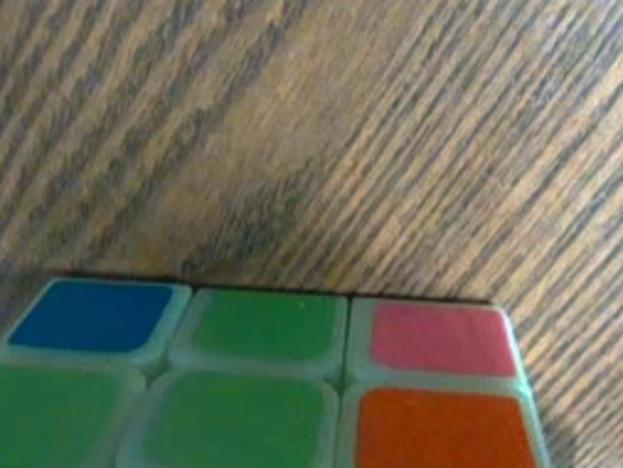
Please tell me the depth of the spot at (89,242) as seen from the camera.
Along the camera's viewing axis, the spot at (89,242) is 100 millimetres out.
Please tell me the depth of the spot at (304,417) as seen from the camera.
Along the camera's viewing axis, the spot at (304,417) is 82 millimetres out.
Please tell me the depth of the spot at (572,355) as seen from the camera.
Along the camera's viewing axis, the spot at (572,355) is 100 millimetres out.
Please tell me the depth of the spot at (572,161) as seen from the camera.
Along the camera's viewing axis, the spot at (572,161) is 91 millimetres out.
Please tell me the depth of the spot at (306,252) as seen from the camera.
Along the camera's viewing axis, the spot at (306,252) is 98 millimetres out.
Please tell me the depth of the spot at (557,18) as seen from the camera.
Along the camera's viewing axis, the spot at (557,18) is 85 millimetres out.
